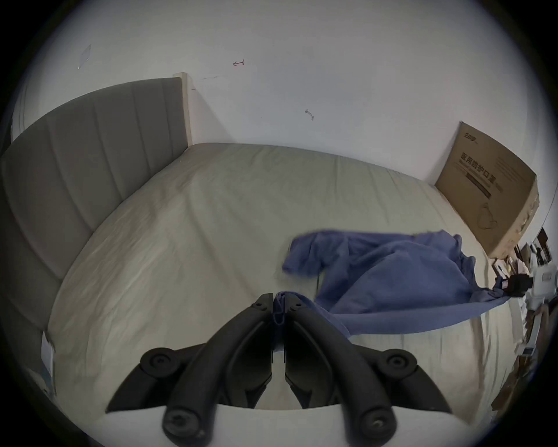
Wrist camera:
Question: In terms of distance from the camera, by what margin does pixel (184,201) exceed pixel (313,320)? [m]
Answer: 0.289 m

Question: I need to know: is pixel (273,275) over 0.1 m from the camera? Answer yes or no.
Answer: yes

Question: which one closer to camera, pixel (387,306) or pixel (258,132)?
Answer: pixel (387,306)

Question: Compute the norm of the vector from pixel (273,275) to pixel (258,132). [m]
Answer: 0.690 m

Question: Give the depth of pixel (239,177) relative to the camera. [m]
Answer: 0.464 m

